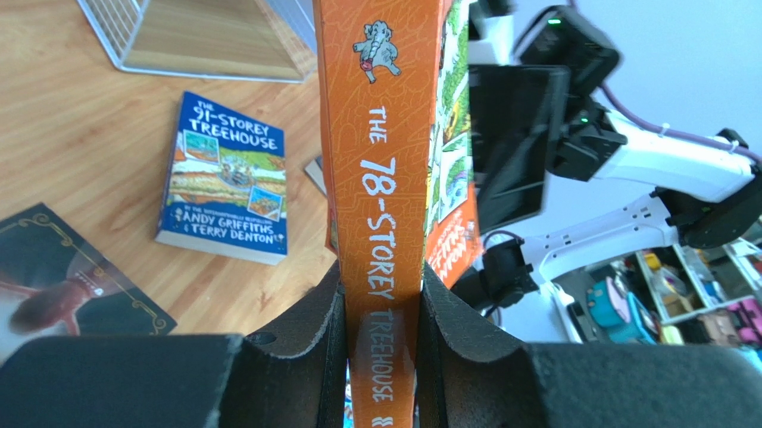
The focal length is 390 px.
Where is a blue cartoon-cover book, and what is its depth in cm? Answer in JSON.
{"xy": [223, 207], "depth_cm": 41.4}
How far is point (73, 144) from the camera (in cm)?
36.2
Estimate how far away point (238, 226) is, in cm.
41.5
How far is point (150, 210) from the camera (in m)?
0.383
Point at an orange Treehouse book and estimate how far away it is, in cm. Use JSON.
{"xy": [393, 42], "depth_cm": 7.4}
